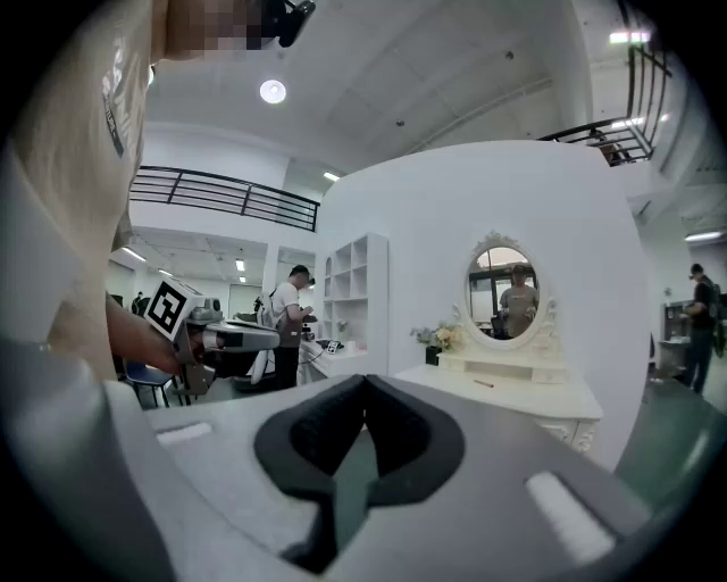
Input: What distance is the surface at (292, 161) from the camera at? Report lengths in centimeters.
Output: 383.2
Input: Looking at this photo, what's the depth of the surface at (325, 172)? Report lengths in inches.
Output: 166.7
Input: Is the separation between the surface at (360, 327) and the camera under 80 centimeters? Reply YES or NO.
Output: NO
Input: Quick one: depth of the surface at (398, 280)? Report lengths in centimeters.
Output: 165.9
